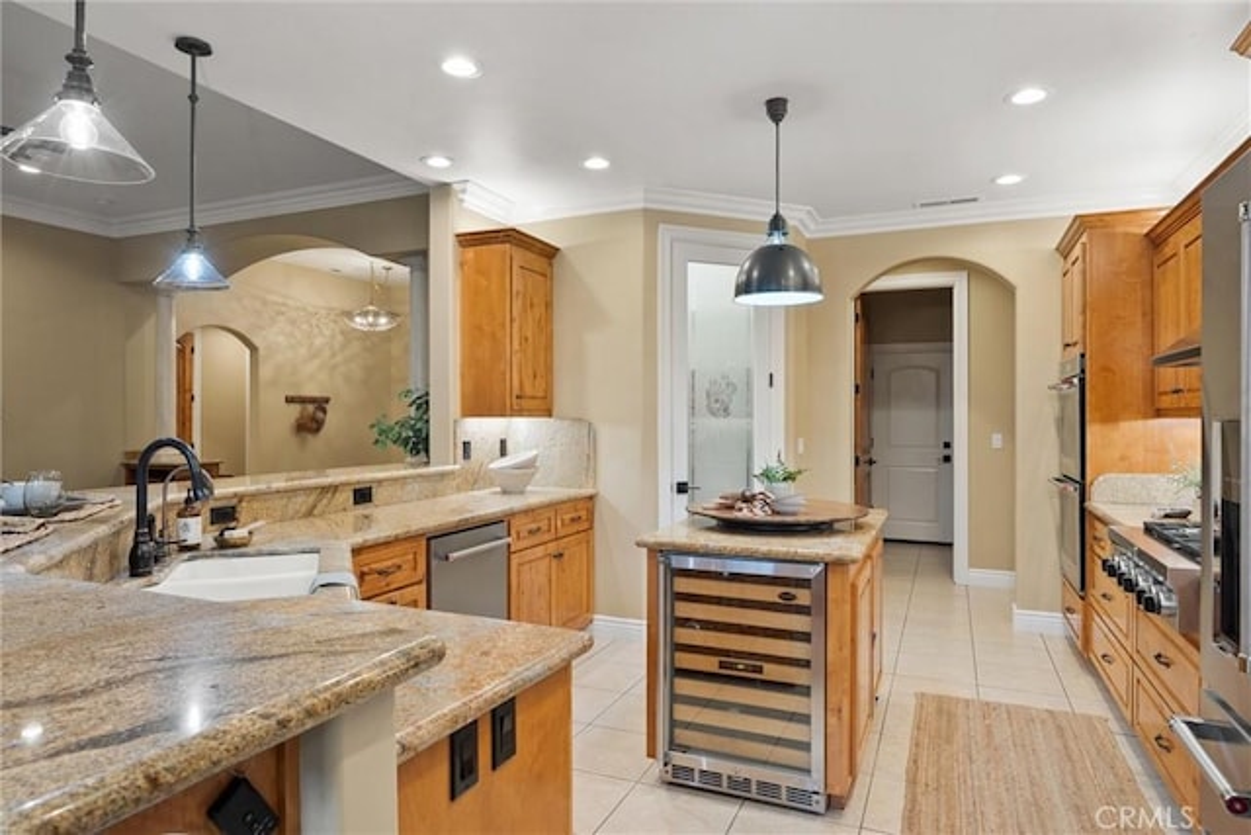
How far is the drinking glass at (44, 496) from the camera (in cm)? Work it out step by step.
Edge pixels: (44, 470), (44, 517)
Actual size ≈ 14.5 cm
Apparent size = 517 - 470 = 47 px
Focal length ≈ 720 px
Distance = focal length · actual size / apparent size = 720 · 14.5 / 47 = 222.1 cm
